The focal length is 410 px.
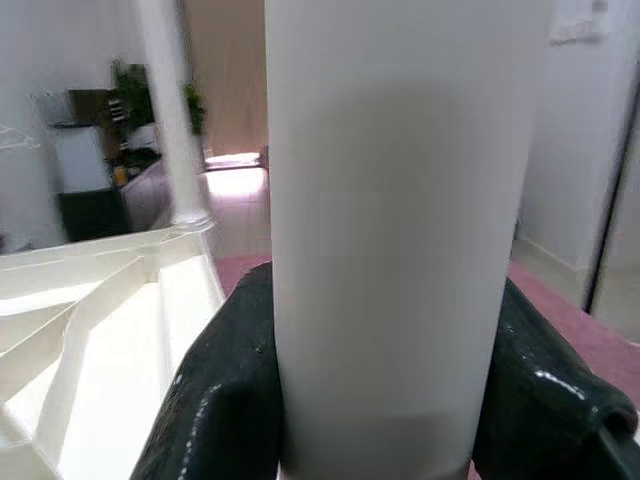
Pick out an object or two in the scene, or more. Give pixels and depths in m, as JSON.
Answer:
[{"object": "leg", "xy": [400, 199], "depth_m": 0.051}]

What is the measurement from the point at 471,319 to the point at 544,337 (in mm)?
14

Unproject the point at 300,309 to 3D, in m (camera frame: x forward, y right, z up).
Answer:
(0.056, -0.003, -0.010)

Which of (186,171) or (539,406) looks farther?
(186,171)

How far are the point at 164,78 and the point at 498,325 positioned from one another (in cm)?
55.0

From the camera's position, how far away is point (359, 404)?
5.7 cm

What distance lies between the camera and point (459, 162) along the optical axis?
0.05 metres

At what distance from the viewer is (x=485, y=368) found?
0.06 m

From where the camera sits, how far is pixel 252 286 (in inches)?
2.78

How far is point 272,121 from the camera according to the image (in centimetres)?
5.8

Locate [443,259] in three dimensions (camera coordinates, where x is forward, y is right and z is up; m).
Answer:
(0.053, 0.016, -0.003)

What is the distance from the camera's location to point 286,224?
5.6cm

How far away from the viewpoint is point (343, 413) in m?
0.06

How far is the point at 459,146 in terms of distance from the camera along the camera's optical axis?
0.05 m

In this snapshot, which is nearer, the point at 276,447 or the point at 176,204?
the point at 276,447

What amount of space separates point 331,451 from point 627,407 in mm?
41
